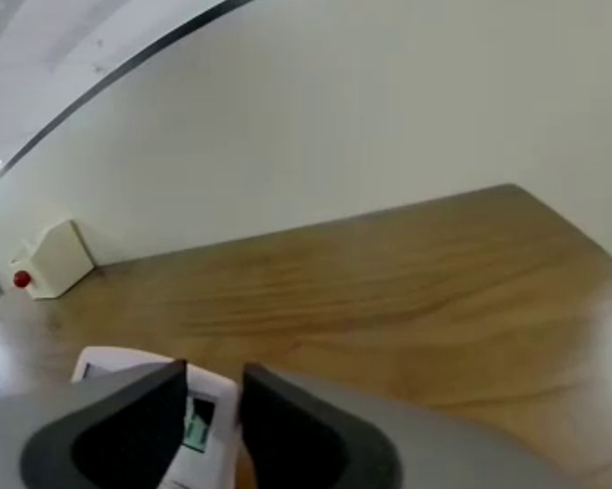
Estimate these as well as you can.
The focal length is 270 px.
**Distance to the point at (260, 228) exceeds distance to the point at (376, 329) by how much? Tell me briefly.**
Close to 16.0 cm.

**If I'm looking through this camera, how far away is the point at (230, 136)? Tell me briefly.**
It's 27.8 cm away.

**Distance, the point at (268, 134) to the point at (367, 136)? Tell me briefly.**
approx 10.1 cm

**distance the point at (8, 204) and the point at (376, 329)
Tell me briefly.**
My estimate is 71.9 cm.

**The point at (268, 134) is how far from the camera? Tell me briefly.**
27.5 cm from the camera.

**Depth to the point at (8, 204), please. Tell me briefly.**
Estimated at 35.9 cm.

